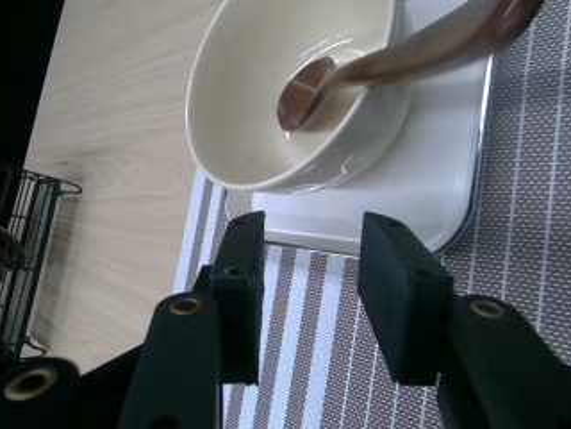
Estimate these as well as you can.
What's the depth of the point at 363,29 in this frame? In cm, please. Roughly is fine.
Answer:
The point at 363,29 has a depth from the camera of 20 cm.
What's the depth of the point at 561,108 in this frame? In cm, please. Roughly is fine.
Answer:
The point at 561,108 has a depth from the camera of 16 cm.
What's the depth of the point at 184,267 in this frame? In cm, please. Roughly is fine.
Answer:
The point at 184,267 has a depth from the camera of 30 cm.
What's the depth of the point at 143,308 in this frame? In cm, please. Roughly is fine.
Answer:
The point at 143,308 has a depth from the camera of 32 cm.
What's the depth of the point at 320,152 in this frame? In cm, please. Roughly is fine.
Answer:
The point at 320,152 has a depth from the camera of 15 cm.
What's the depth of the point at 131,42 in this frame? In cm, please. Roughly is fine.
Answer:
The point at 131,42 has a depth from the camera of 45 cm.
